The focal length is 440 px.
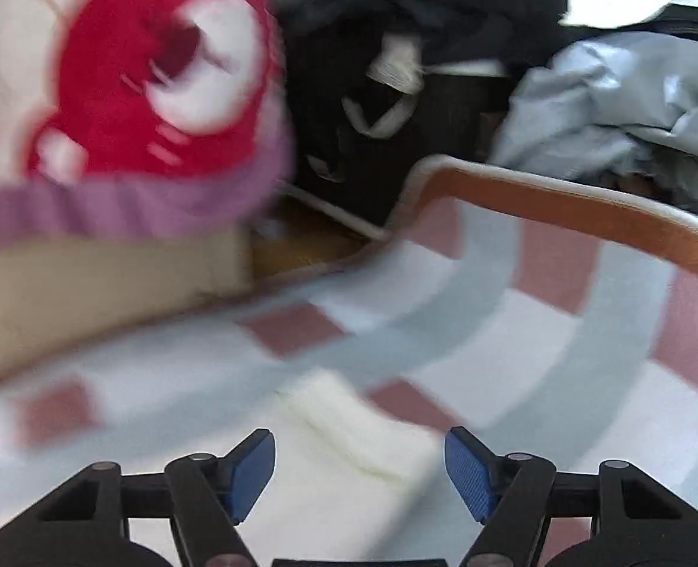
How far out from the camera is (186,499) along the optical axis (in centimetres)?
7.1

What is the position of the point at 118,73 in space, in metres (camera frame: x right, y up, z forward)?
(-0.162, 0.154, 0.257)

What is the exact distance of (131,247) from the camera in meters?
0.33

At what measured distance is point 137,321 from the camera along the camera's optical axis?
356 millimetres

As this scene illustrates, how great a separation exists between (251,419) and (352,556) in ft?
0.39

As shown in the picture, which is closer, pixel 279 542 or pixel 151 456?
pixel 279 542

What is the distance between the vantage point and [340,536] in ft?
0.64

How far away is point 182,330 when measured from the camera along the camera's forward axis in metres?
0.36

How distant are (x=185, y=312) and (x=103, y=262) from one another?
94 millimetres

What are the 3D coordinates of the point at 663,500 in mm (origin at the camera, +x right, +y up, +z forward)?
(62, -40, 62)

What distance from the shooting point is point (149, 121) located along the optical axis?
278 mm

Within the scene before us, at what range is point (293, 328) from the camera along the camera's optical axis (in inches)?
14.44

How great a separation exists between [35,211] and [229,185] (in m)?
0.15

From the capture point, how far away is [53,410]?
0.26m

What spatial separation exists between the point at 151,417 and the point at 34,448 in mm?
93

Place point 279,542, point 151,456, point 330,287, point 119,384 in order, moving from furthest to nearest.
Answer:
point 330,287, point 119,384, point 151,456, point 279,542

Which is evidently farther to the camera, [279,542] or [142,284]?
[142,284]
